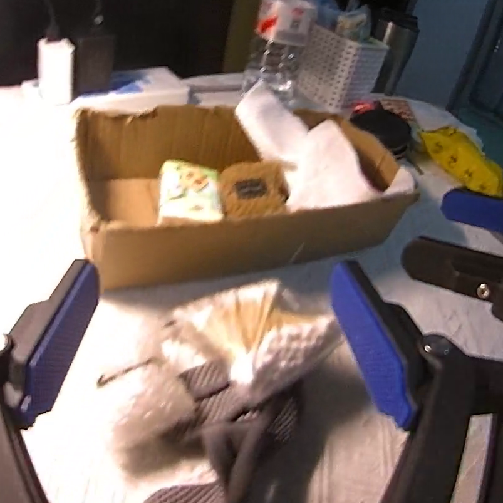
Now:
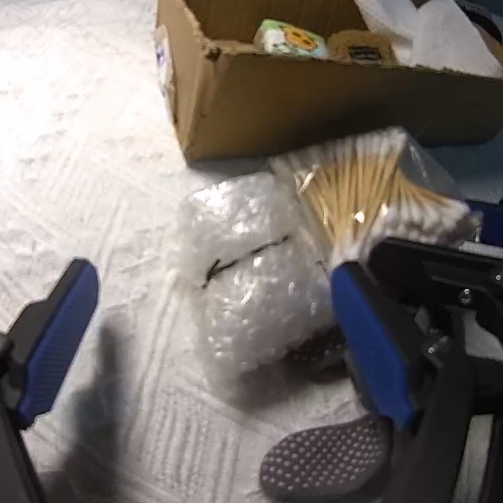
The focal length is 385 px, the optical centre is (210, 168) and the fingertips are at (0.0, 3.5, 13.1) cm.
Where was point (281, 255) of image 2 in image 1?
[159, 367]
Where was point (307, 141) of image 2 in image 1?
[195, 277]
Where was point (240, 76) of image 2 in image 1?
[117, 242]
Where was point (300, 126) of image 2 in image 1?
[185, 267]
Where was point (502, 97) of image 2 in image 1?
[376, 213]
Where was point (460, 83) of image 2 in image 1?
[330, 213]
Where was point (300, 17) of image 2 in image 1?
[199, 152]
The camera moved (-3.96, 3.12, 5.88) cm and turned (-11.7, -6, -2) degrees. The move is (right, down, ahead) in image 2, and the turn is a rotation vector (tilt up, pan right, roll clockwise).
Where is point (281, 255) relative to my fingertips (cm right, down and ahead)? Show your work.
In image 1: (159, 367)
Lens distortion: too large to triangulate
Estimated depth ≈ 12.2 cm
Right of the camera = (x - centre x) × depth / focal length = (281 - 210) × 12.2 / 385 = 2.2 cm
Down from the camera = (y - centre y) × depth / focal length = (255 - 168) × 12.2 / 385 = 2.8 cm
From the fingertips = (right, down, depth) - fingertips = (2.2, 2.8, 12.2) - (0.0, 3.5, 13.1) = (2.2, -0.7, -0.9) cm
Would the fingertips close on that exact spot? maybe
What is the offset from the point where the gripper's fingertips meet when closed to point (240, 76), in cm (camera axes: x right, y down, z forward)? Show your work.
In image 1: (117, 242)
Lens distortion: small
With the camera's turn undone = (117, 242) rotated by (11.7, 6, 2) degrees = (159, 159)
Parallax in y = 159 - 76 = 83 px
Pixels from centre = 159 - 168 = -9 px
Depth = (focal length × move down - pixels from centre × move ahead) / parallax = (385 × 3.12 - (-9) × 5.88) / 83 = (1201.2 - (-52.92)) / 83 = 1254.12 / 83 = 15.1 cm
Right of the camera = (x - centre x) × depth / focal length = (240 - 210) × 15.1 / 385 = 1.2 cm
Down from the camera = (y - centre y) × depth / focal length = (76 - 168) × 15.1 / 385 = -3.6 cm
From the fingertips = (right, down, depth) - fingertips = (1.2, -3.6, 15.1) - (0.0, 3.5, 13.1) = (1.2, -7.1, 2.0) cm
Would the fingertips close on that exact spot? no
